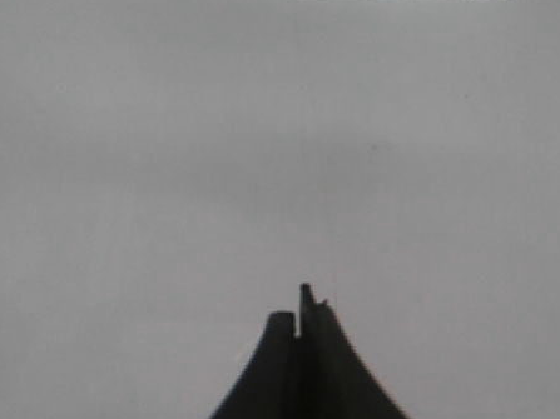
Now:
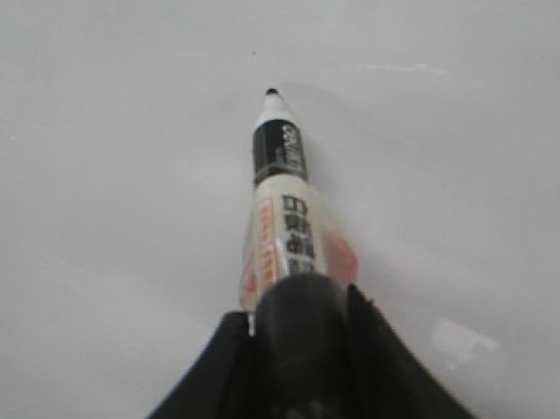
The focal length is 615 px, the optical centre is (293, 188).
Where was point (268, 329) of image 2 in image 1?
on the gripper
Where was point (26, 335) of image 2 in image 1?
out of view
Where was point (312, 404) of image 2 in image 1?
on the gripper
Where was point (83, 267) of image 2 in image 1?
out of view
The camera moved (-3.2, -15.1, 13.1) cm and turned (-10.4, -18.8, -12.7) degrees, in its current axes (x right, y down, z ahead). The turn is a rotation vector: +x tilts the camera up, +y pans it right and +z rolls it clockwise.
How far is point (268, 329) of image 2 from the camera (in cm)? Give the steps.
Match in image 1: it moves with the camera, so can't triangulate
Estimated depth ≈ 10.5 cm
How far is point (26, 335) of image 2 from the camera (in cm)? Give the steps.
Match in image 1: out of view, so can't triangulate
Estimated depth ≈ 35.4 cm
